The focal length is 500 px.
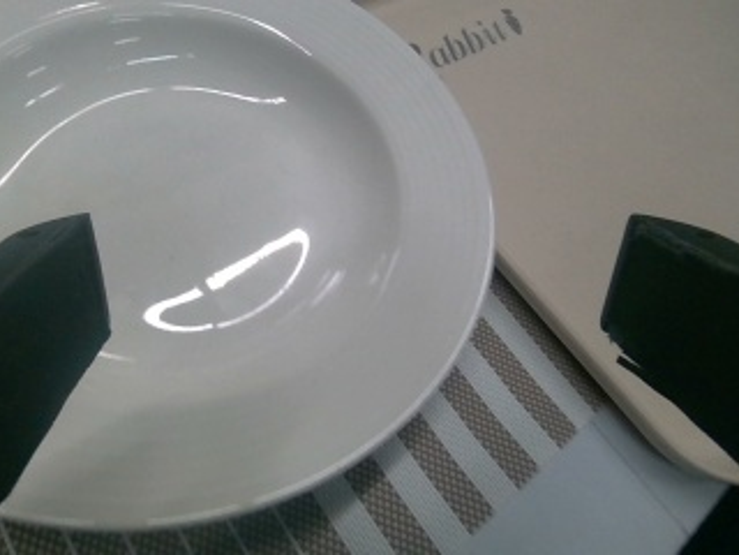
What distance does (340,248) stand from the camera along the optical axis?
18.5 cm

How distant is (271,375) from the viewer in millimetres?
151

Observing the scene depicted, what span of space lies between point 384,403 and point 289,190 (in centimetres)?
9.4

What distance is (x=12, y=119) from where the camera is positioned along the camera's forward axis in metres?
0.166

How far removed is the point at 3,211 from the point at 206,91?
90 mm

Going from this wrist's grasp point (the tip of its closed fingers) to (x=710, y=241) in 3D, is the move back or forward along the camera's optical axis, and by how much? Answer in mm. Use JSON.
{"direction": "back", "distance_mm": 28}

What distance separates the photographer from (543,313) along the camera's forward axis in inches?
7.93

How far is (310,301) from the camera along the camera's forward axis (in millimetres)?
174

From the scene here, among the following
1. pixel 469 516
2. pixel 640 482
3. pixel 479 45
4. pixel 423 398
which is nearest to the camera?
pixel 423 398

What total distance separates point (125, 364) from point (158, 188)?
0.067 meters

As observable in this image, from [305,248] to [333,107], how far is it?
0.202 ft

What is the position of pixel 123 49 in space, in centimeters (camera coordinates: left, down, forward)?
(9.7, -9.0, 18.8)

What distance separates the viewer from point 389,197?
18.6cm

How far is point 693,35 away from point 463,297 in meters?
0.273

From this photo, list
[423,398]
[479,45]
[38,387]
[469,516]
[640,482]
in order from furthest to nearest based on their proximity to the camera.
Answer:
[479,45]
[640,482]
[469,516]
[423,398]
[38,387]

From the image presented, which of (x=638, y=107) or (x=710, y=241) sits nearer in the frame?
(x=710, y=241)

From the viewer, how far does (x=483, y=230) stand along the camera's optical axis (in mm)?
176

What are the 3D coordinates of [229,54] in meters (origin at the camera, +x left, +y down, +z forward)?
(0.058, -0.092, 0.202)

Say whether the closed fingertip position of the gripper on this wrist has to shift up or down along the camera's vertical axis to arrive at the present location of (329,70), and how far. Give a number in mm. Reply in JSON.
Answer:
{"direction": "up", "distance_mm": 79}

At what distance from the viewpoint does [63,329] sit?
0.071 metres

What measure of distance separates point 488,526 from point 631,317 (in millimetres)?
106

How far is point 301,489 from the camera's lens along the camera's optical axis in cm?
12.2

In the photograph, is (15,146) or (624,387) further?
(624,387)

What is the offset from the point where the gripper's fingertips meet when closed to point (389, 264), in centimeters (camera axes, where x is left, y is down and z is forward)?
(-1.2, 0.0, 6.5)

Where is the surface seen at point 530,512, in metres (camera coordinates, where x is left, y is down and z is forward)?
(-0.052, 0.077, 0.169)

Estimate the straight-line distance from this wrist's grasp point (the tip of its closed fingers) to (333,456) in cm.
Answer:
5.5

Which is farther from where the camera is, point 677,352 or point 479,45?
point 479,45
